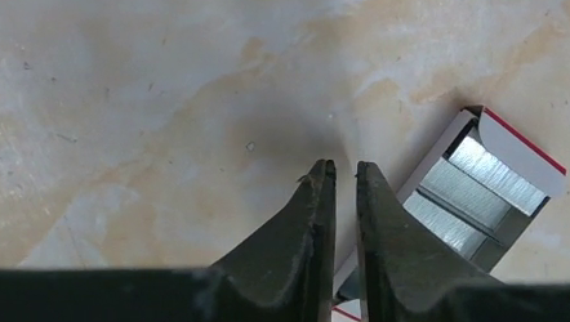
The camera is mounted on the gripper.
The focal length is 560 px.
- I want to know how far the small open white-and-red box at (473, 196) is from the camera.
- 0.162 m, roughly.
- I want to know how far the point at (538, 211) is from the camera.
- 0.168 m, roughly.
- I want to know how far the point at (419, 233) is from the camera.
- 0.100 m, roughly.
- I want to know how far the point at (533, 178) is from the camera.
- 0.162 m, roughly.
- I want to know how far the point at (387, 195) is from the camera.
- 0.122 m, roughly.
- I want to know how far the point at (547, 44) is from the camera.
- 0.152 m, roughly.
